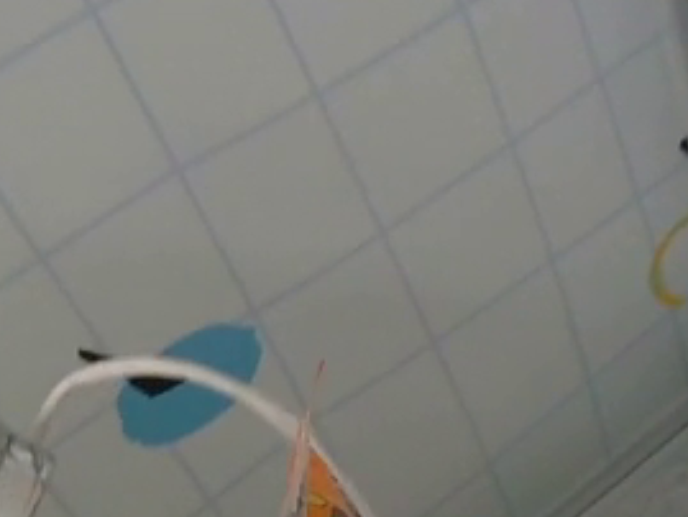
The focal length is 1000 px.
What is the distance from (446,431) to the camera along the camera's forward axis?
0.600m

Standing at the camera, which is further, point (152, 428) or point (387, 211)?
point (387, 211)

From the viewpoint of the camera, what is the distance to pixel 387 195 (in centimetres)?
54.0

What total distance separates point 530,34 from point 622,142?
0.099m

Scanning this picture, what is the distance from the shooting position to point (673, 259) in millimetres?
665

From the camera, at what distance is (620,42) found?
0.597m

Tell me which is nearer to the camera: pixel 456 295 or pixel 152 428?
pixel 152 428

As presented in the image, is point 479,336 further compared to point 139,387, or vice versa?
point 479,336

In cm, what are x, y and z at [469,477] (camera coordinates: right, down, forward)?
(7.7, 13.5, 61.8)

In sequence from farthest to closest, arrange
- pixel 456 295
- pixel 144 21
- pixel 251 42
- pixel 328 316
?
pixel 456 295
pixel 328 316
pixel 251 42
pixel 144 21

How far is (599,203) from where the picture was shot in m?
0.620

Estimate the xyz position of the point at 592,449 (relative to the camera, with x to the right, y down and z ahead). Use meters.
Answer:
(0.163, 0.126, 0.668)

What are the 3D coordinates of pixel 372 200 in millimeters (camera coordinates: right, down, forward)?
(14, -30, 535)

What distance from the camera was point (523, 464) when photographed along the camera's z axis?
2.098 ft

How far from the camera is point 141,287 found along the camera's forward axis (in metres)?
0.479

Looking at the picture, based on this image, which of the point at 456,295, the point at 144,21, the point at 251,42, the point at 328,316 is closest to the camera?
the point at 144,21

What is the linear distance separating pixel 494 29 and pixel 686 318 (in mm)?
257

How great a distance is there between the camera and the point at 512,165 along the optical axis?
579mm

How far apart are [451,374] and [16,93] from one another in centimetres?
29.6

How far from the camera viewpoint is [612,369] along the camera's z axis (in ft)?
2.166

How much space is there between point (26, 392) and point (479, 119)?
11.03 inches

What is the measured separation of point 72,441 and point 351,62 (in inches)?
9.19

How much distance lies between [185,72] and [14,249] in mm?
113
